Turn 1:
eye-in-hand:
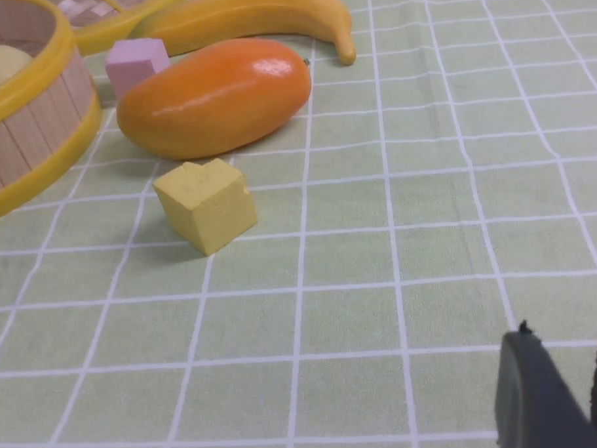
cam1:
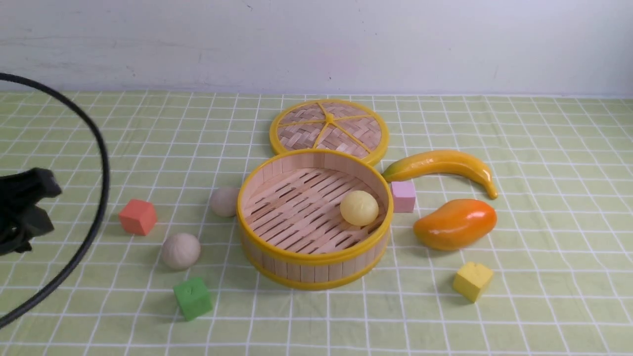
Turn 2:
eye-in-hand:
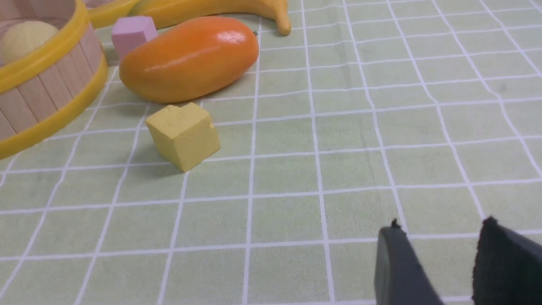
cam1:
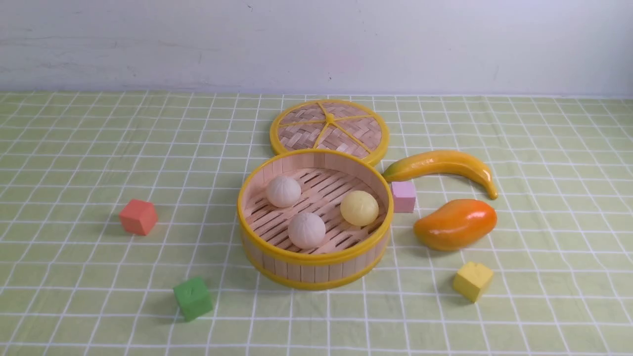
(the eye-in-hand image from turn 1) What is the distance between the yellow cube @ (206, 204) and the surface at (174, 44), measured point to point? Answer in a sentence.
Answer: As the crow flies, the yellow cube @ (206, 204) to the surface at (174, 44) is 0.237 m.
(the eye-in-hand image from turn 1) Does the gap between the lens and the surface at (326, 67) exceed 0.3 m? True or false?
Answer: true
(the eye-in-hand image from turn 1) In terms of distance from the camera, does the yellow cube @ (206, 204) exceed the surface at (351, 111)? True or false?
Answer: false
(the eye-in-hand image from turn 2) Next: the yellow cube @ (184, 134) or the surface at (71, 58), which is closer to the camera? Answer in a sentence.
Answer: Measured from the camera, the closer of the yellow cube @ (184, 134) and the surface at (71, 58) is the yellow cube @ (184, 134).
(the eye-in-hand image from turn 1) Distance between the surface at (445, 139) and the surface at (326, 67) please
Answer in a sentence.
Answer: The vector from the surface at (445, 139) to the surface at (326, 67) has a length of 0.128 m.
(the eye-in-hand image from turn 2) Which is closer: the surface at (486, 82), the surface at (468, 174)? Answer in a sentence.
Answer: Checking the surface at (486, 82) against the surface at (468, 174), the one with less depth is the surface at (468, 174).
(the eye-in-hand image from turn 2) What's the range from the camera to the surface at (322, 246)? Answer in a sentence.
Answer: Relative to the camera, the surface at (322, 246) sits at a depth of 0.264 m.
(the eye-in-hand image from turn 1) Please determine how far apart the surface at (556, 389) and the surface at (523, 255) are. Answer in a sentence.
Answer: Going straight from the surface at (556, 389) to the surface at (523, 255) covers 0.219 m.
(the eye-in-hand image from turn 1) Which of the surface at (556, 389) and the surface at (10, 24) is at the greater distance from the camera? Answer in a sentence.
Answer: Seen from the camera, of the surface at (556, 389) and the surface at (10, 24) the further one is the surface at (10, 24).
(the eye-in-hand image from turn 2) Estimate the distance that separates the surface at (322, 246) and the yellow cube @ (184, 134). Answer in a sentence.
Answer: The surface at (322, 246) and the yellow cube @ (184, 134) are 0.124 m apart.
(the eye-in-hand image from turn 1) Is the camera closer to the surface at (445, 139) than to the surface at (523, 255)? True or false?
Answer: false
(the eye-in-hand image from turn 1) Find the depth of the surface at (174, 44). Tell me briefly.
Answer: The surface at (174, 44) is at a depth of 0.493 m.
